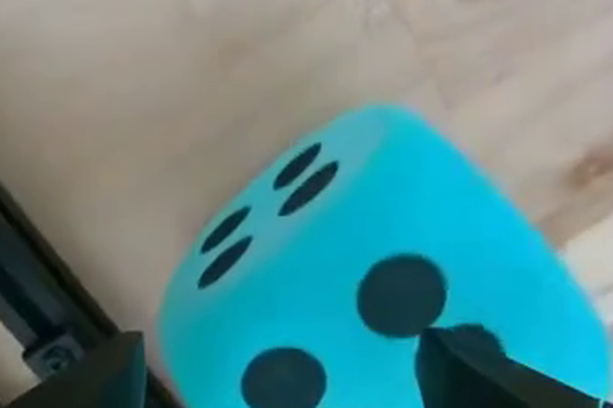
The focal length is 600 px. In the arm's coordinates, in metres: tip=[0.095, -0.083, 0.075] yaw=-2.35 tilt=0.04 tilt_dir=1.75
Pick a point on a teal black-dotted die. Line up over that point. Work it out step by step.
Teal black-dotted die: at (383, 349)
Spot straight below the gripper: (273, 306)
Gap right in the picture ≈ 0.023 m
Gap up in the picture ≈ -0.009 m
Picture right, in the arm's axes = (cos(yaw), sin(yaw)) = (cos(-2.35), sin(-2.35)) = (-0.703, -0.711)
Picture up, in the arm's axes = (-sin(yaw), cos(yaw)) = (0.711, -0.703)
Move = gap right * picture right + gap up * picture up = 0.023 * (-0.703, -0.711) + (-0.009) * (0.711, -0.703) = (-0.023, -0.010) m
Goal = tip + move = (0.095, -0.083) + (-0.023, -0.010) = (0.072, -0.093) m
Distance to move = sqrt((-0.023)^2 + (-0.010)^2) = 0.025 m
Already lined up (within 0.02 m)? 0.025 >= 0.02, so no
